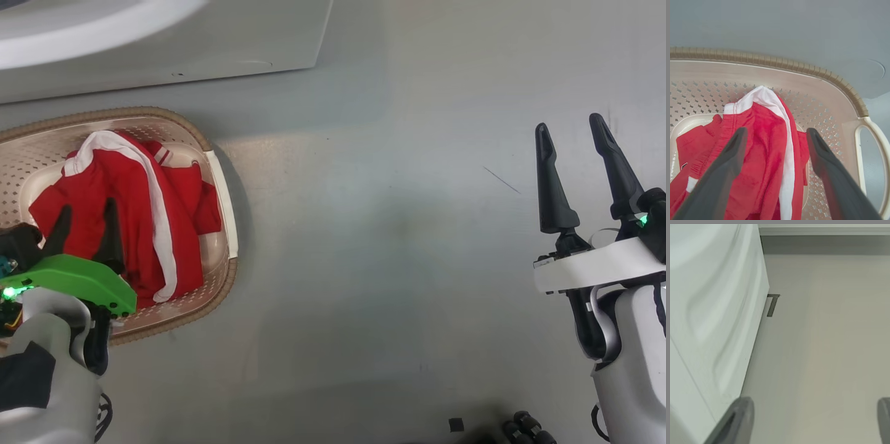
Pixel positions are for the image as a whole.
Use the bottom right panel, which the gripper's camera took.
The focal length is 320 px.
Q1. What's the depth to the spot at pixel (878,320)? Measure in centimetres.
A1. Roughly 69.9 cm.

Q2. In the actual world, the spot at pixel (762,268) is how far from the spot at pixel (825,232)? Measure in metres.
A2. Roughly 0.244 m.

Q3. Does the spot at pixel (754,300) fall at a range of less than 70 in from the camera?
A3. Yep.

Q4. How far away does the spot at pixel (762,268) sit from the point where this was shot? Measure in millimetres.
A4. Roughly 763 mm.

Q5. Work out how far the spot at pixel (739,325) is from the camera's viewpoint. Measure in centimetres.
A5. Roughly 57.3 cm.

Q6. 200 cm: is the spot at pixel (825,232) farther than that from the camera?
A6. Nope.

